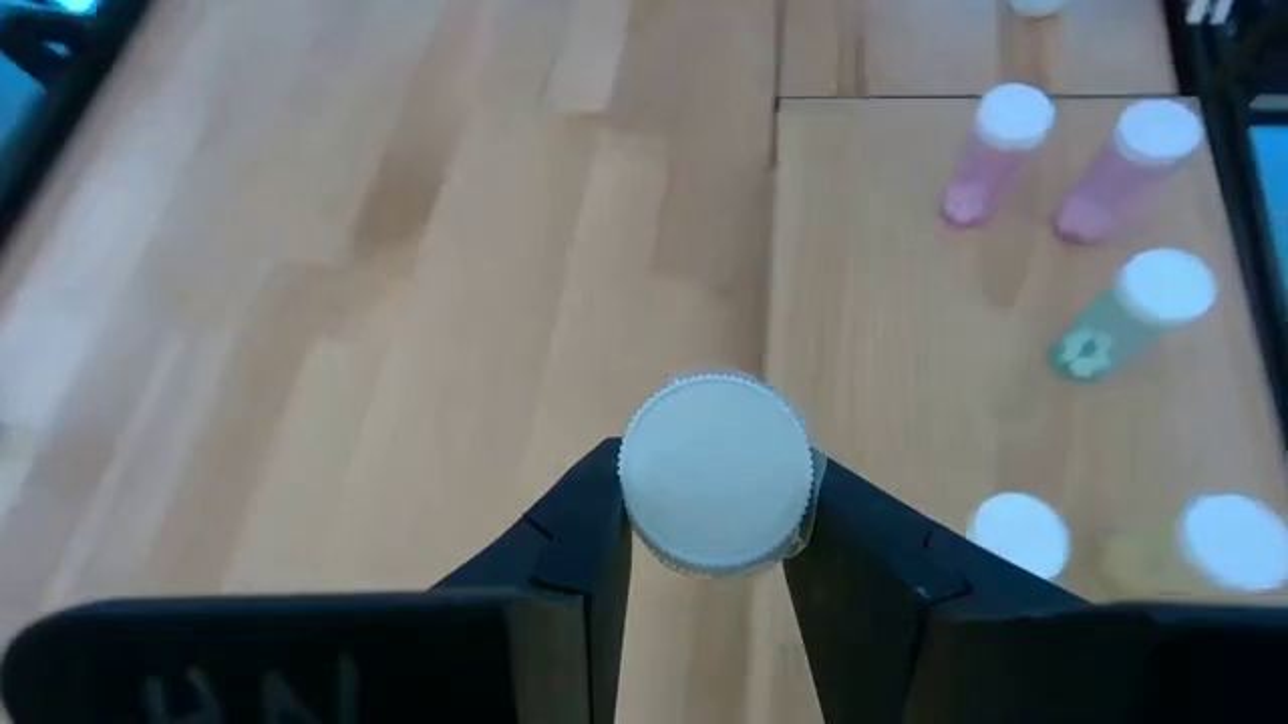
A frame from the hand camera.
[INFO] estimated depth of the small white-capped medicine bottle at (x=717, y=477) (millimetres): 90
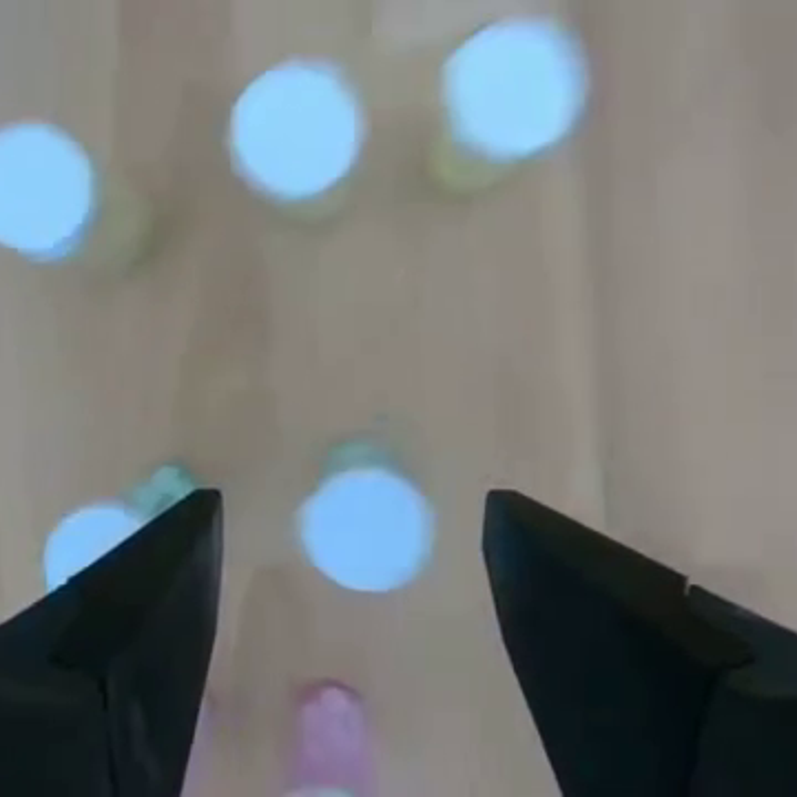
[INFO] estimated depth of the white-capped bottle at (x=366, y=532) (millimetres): 148
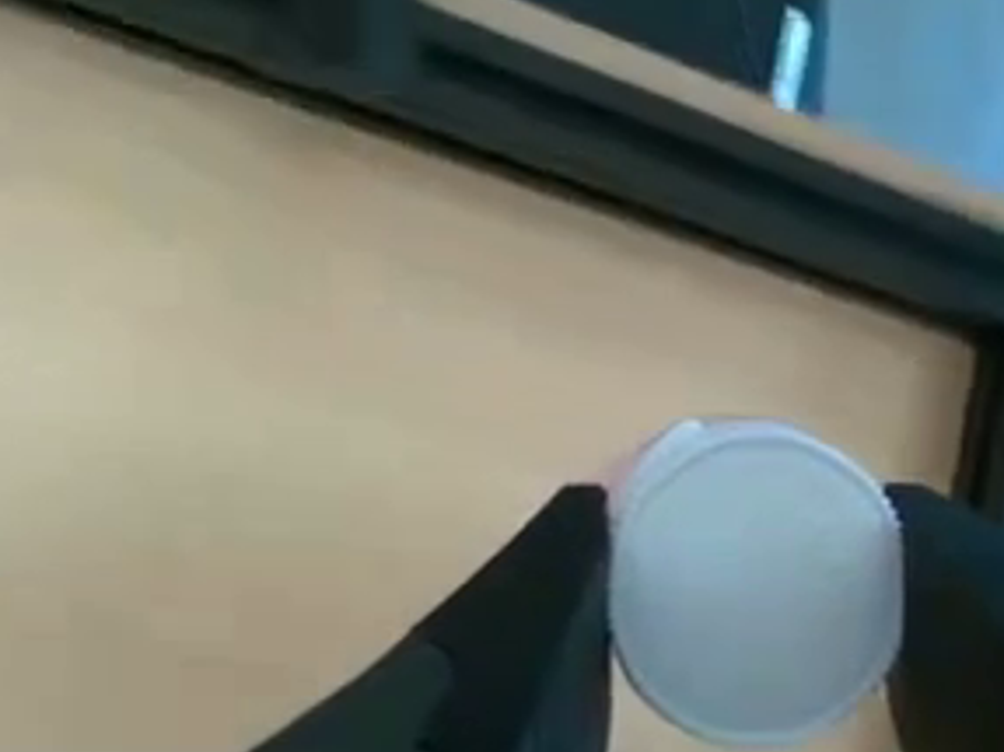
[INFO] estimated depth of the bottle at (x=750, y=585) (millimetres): 92
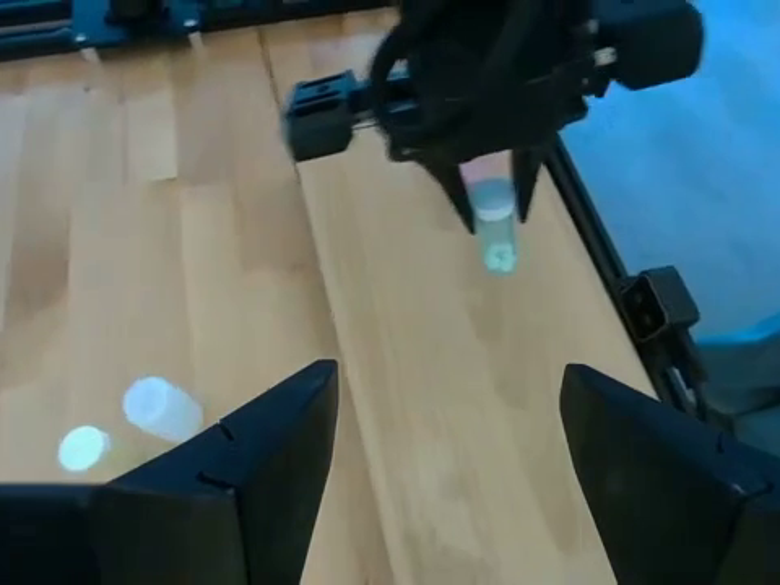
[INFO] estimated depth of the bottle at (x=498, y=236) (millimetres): 308
